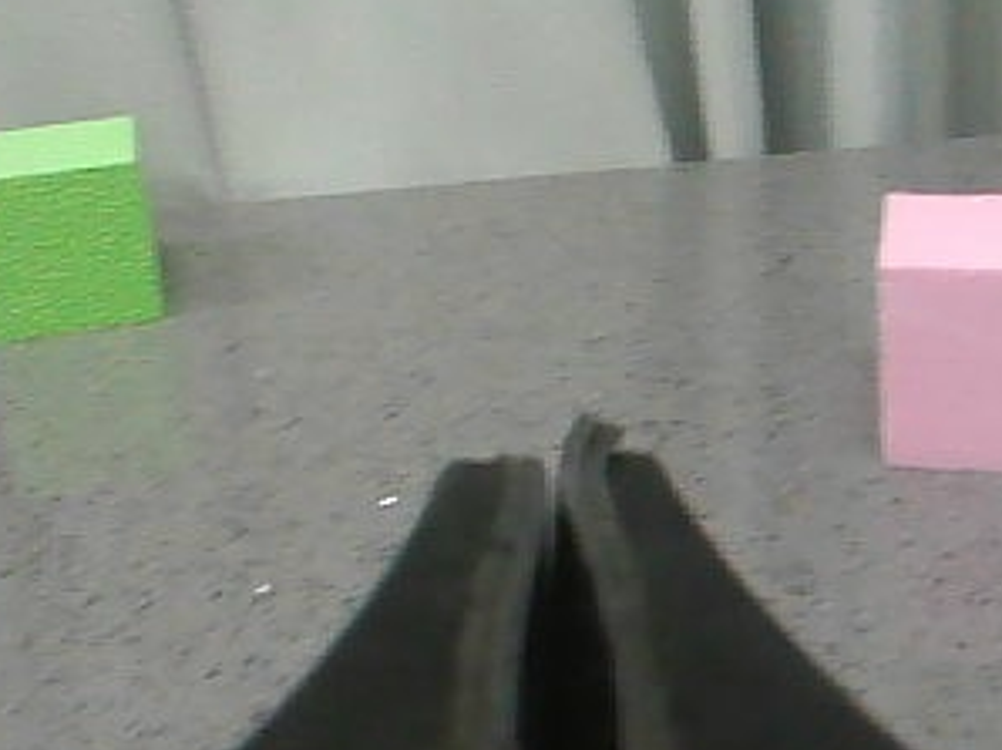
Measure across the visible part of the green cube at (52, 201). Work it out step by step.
True size ≈ 7.6 cm
Opposite edges: (41, 128), (73, 331)
Apparent size = sqrt((73 - 41)^2 + (331 - 128)^2) = 206 px
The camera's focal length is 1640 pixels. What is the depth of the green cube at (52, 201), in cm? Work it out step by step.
Distance from the camera = focal length * true size / apparent size = 1640 * 7.6 / 206 = 60.5 cm
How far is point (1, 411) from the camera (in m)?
0.526
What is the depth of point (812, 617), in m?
0.386
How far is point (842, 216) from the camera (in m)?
0.643
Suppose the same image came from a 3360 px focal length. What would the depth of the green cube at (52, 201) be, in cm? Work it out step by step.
Distance from the camera = focal length * true size / apparent size = 3360 * 7.6 / 206 = 124.0 cm
